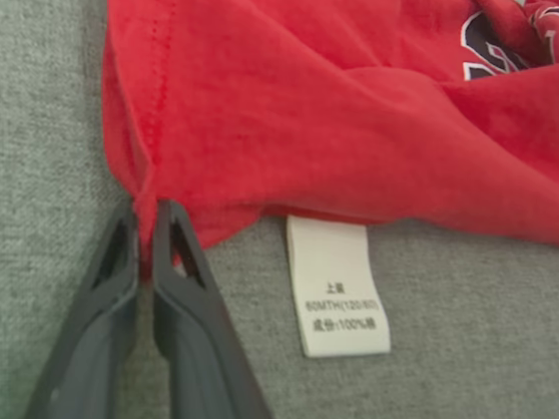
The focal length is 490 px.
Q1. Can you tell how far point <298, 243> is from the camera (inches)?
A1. 4.8 inches, roughly.

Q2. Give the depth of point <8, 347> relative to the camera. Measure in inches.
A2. 2.9 inches or so.

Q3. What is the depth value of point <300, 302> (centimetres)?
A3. That's 11.5 centimetres.

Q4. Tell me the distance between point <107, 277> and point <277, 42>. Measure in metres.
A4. ~0.073 metres

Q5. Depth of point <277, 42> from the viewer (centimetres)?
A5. Its depth is about 12.1 centimetres.

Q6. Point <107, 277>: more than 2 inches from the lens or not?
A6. Yes.

